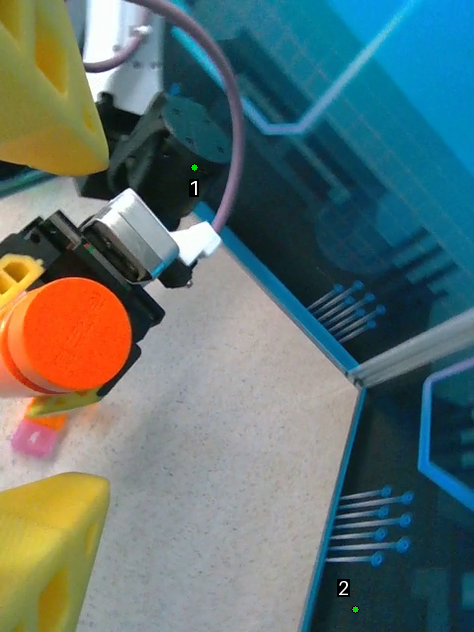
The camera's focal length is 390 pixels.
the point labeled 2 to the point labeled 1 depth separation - 24.8 centimeters
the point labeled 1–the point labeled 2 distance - 57.7 centimeters
